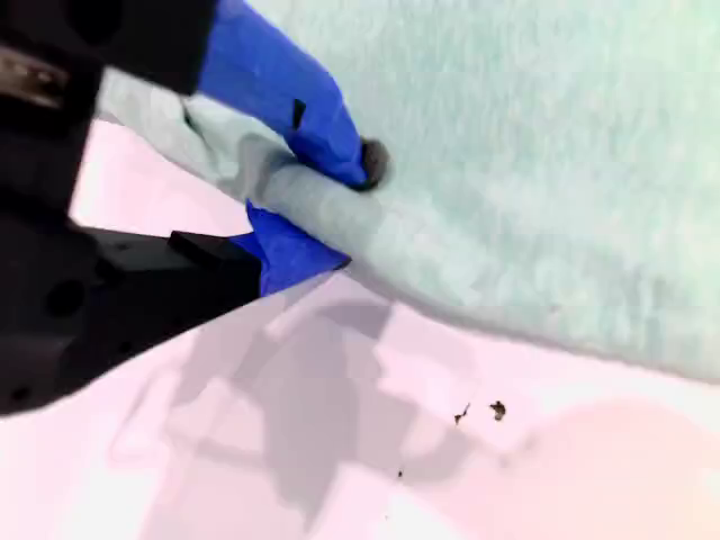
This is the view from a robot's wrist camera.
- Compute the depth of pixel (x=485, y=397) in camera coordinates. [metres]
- 0.110 m or so.
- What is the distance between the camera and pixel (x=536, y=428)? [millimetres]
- Looks like 103 mm.
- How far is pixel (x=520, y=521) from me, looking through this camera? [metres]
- 0.099 m, roughly.
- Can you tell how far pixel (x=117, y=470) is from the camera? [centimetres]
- I'd estimate 15.1 cm.
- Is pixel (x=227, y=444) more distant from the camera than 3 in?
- Yes.
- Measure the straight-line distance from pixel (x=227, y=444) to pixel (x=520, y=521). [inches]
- Around 3.2 in.
